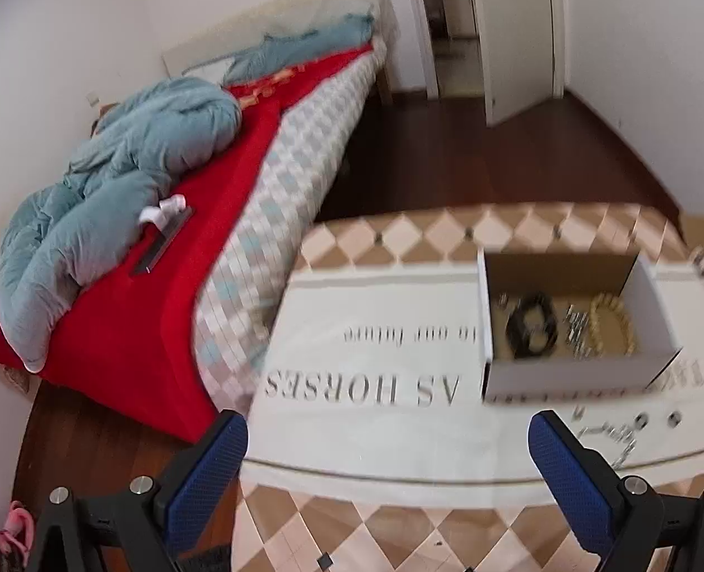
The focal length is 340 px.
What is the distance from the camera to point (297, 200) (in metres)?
0.60

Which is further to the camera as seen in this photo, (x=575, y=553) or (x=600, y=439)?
(x=600, y=439)

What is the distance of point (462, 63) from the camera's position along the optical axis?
8.432 ft

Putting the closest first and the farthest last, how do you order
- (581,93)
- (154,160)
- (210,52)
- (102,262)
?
(102,262) → (154,160) → (581,93) → (210,52)

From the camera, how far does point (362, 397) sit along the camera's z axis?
0.32m

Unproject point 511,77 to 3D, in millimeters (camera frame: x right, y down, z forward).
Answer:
(817, -1152, 1447)

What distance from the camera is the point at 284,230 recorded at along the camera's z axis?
0.55 metres

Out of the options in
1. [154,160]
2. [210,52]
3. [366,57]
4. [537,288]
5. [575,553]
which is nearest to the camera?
[575,553]

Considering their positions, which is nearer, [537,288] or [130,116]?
[537,288]

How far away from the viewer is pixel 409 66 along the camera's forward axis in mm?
1879

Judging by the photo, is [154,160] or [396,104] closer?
[154,160]

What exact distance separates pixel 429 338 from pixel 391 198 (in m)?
1.04

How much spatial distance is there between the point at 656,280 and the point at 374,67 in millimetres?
1439

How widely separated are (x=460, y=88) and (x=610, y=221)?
2148mm

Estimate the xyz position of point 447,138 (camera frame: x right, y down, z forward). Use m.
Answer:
(0.459, -0.744, 1.554)

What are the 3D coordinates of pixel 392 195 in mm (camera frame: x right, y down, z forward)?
(157, -361, 1317)

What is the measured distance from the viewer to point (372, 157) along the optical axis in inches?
62.04

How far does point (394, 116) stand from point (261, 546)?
211.8cm

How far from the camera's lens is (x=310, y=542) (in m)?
0.23

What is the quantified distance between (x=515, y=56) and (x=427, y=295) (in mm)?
1773

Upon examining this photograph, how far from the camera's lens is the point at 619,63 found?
965mm

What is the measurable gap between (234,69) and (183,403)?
201.7cm

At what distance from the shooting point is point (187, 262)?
0.46 metres
